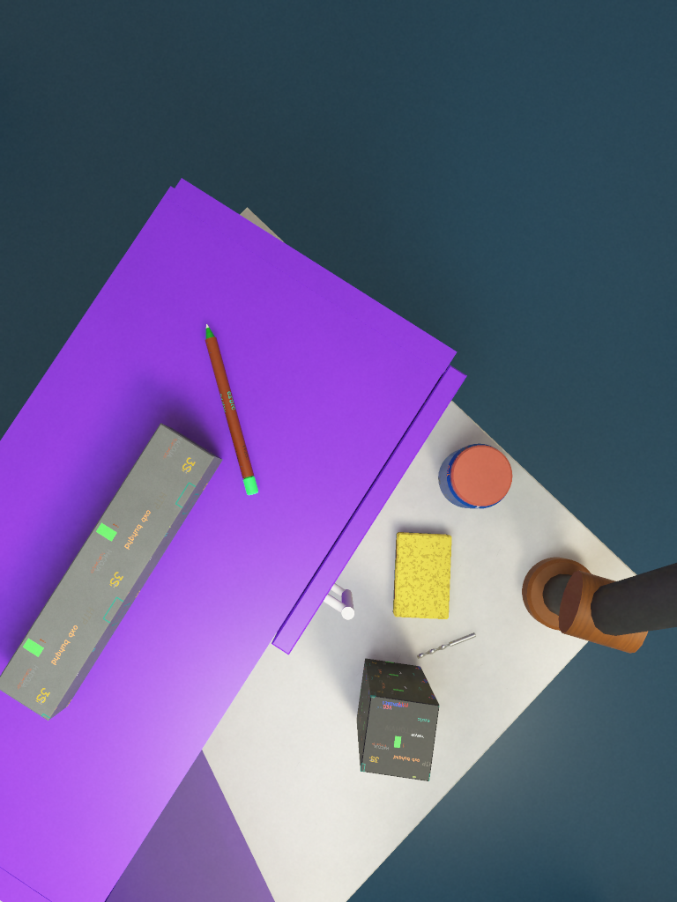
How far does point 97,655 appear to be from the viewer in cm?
56.1

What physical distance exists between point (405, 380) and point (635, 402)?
1500 mm

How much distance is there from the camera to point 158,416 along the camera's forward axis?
22.82 inches

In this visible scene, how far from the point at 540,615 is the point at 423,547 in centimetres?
15.6

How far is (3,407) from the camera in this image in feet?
6.379

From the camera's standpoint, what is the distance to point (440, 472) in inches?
40.00

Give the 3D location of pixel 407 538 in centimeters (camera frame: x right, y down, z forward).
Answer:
(8.2, 10.3, 100.8)

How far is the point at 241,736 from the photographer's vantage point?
1.020 m

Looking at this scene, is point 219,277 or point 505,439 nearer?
point 219,277

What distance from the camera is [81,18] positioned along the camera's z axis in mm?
2000

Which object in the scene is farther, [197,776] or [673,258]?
[673,258]

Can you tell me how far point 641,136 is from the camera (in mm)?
1980

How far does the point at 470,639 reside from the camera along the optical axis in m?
1.023

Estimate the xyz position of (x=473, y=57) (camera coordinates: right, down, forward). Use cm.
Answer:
(31.5, -91.8, 199.2)

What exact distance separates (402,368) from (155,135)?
1625mm

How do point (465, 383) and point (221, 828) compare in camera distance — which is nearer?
point (221, 828)

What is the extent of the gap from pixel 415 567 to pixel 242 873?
15.26 inches
